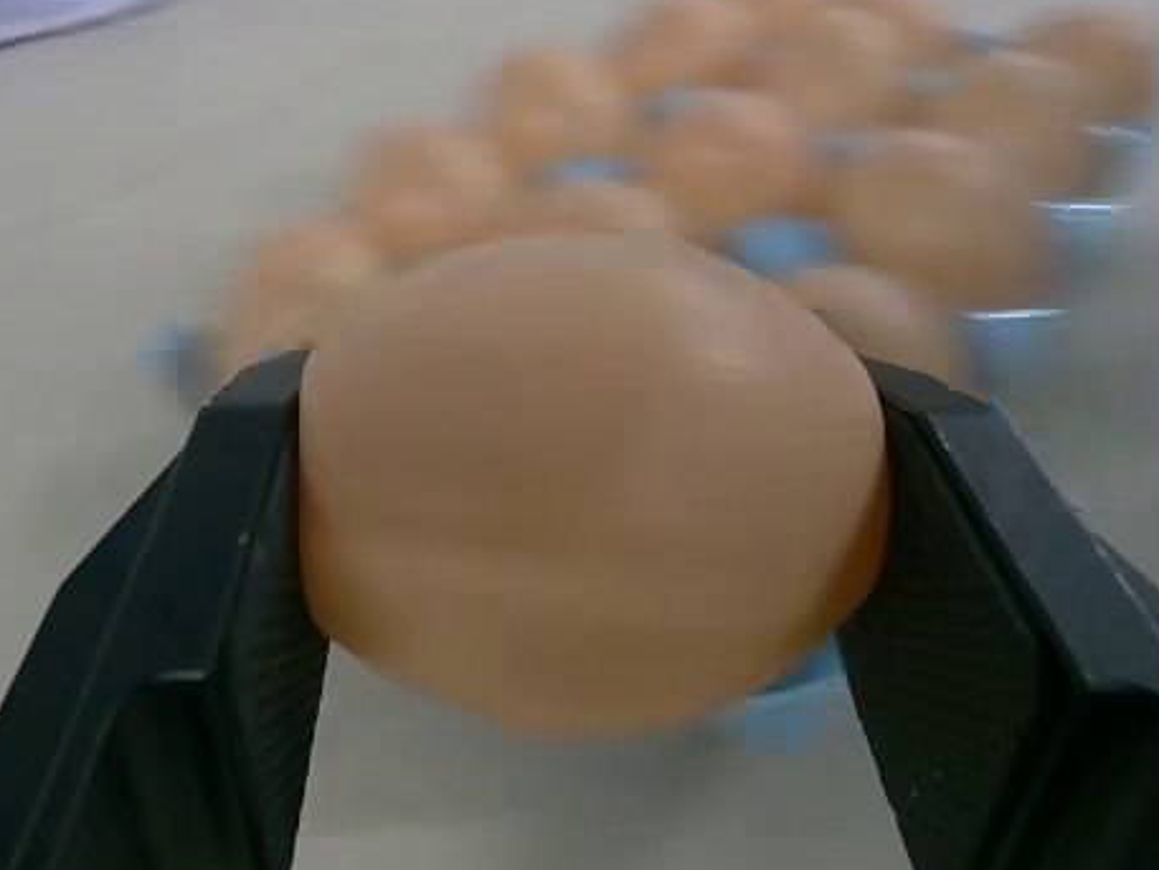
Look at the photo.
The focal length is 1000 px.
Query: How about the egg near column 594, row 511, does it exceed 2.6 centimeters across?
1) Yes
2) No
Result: 1
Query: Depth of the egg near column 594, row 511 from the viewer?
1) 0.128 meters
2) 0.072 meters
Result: 2
